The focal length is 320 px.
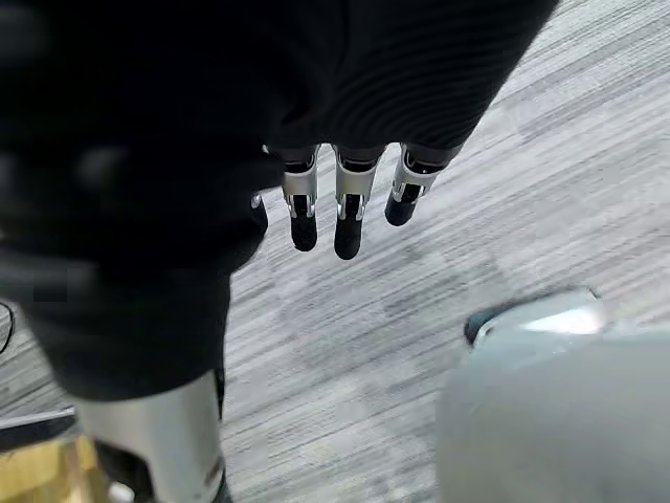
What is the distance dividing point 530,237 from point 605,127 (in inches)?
8.35

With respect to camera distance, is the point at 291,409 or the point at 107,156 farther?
the point at 291,409

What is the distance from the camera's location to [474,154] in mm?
547

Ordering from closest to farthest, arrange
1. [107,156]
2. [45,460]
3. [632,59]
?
[107,156]
[45,460]
[632,59]

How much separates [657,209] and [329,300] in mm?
523

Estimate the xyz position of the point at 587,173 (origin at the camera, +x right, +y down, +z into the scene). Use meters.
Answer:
(0.415, -0.142, 0.491)

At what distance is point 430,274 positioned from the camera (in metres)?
0.538

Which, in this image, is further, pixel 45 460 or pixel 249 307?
pixel 249 307

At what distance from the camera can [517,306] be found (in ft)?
1.609

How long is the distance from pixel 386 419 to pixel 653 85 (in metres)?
0.686

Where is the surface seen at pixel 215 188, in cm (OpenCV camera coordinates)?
(-1.6, -1.1, 4.7)

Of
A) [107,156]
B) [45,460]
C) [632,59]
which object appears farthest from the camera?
[632,59]

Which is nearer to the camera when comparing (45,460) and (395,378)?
(45,460)

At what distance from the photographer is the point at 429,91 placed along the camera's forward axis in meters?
0.062

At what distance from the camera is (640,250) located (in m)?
0.455

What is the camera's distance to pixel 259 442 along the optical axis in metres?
0.577

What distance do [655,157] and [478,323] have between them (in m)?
0.365

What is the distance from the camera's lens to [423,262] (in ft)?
1.786

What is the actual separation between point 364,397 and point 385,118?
0.538m

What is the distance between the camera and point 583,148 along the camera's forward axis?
19.61 inches

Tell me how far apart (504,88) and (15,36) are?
2.250ft

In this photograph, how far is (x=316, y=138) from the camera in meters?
0.072

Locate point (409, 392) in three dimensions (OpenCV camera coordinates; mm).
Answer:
(141, 210, 517)
